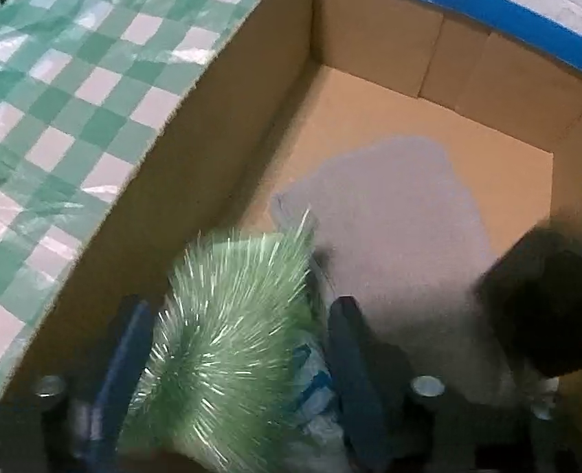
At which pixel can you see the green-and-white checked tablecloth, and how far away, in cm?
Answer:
(19, 145), 27.6 cm
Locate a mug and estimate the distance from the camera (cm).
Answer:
Not found.
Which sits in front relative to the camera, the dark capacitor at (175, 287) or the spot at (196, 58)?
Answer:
Not found.
